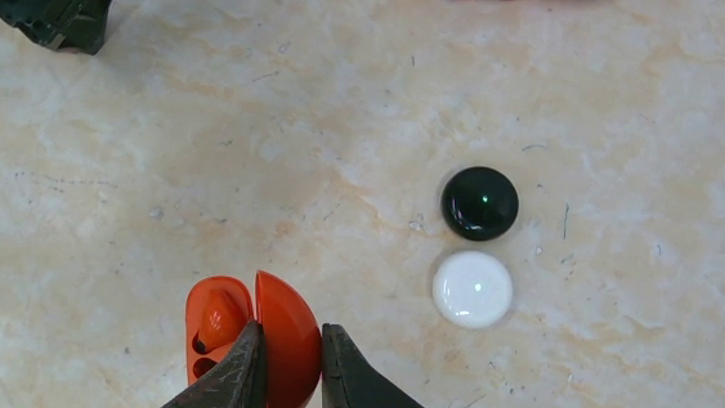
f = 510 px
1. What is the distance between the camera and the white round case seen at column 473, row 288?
around 31.0 cm
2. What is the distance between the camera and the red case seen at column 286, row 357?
around 13.4 cm
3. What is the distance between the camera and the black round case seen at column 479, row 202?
around 31.7 cm
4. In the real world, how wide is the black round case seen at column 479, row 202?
around 4.8 cm
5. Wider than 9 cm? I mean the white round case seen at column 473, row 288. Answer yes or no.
no
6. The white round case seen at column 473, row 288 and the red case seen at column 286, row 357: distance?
around 20.5 cm
